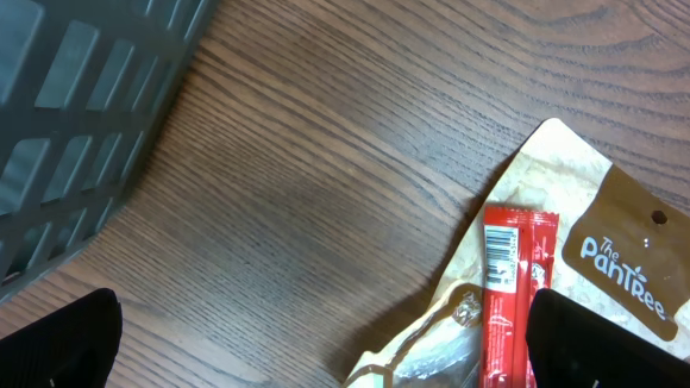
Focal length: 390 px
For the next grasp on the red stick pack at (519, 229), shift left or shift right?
Right.
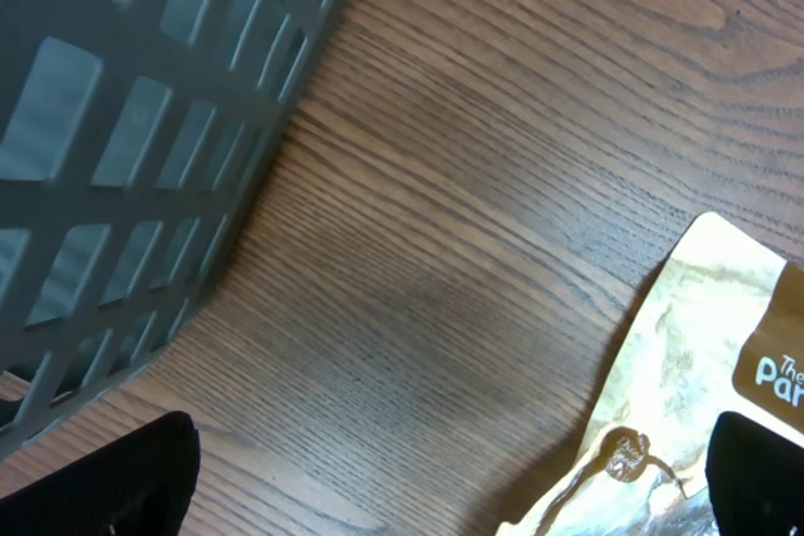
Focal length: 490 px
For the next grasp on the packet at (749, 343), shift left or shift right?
Right.
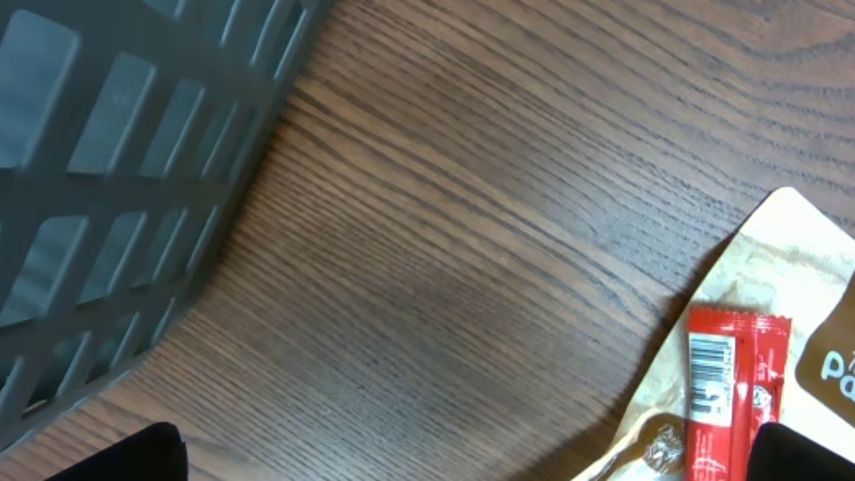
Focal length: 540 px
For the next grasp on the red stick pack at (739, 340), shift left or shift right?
Right.
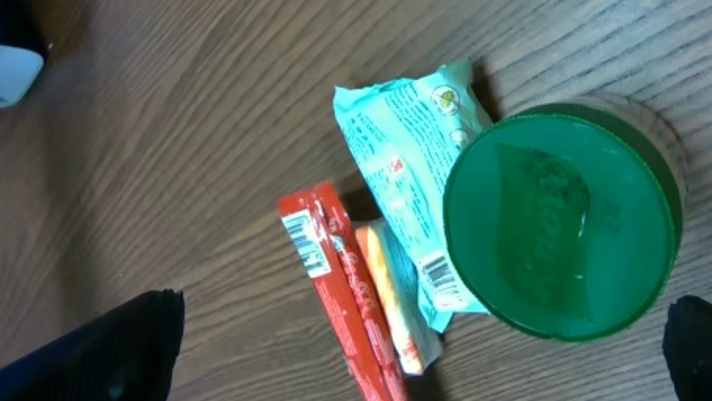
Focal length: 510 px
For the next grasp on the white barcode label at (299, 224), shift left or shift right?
Left.
